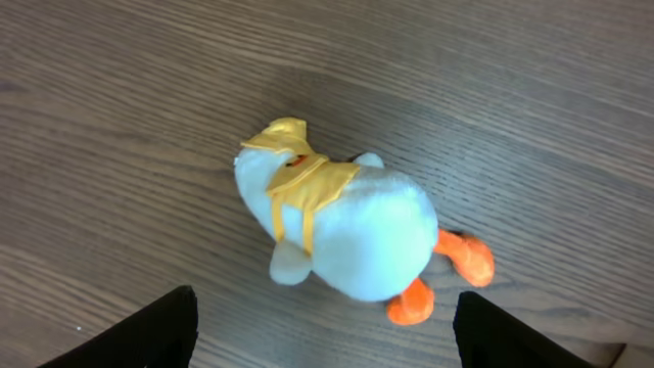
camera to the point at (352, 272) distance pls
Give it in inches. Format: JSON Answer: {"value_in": 6.8}
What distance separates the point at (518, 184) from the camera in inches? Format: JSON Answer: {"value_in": 8.9}
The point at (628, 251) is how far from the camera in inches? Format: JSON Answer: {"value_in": 8.7}
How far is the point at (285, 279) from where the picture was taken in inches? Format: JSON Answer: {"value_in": 7.0}
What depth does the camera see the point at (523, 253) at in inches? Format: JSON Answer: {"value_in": 8.9}
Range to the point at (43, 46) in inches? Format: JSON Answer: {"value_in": 9.8}
